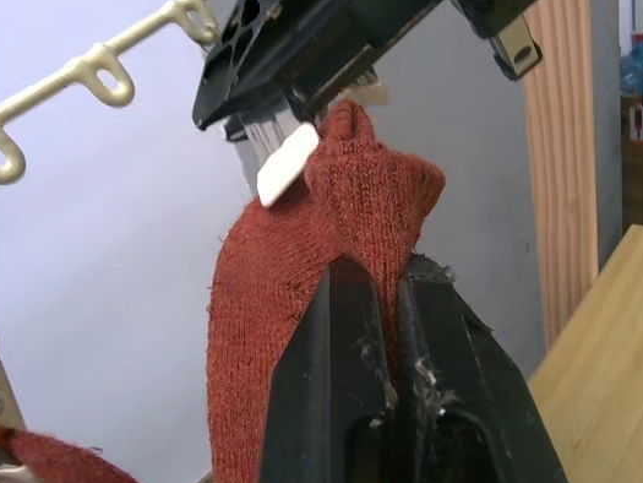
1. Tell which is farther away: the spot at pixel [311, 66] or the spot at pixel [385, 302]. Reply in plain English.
Checking the spot at pixel [311, 66] against the spot at pixel [385, 302], the farther from the camera turns out to be the spot at pixel [311, 66].
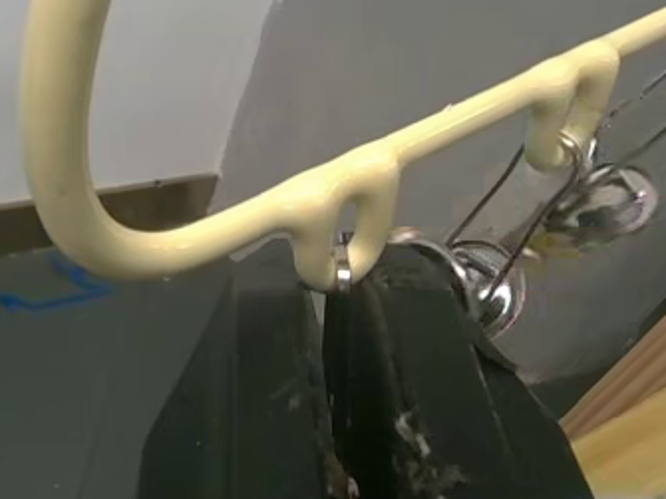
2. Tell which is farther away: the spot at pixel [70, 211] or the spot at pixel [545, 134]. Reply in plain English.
Checking the spot at pixel [70, 211] against the spot at pixel [545, 134], the farther from the camera turns out to be the spot at pixel [545, 134].
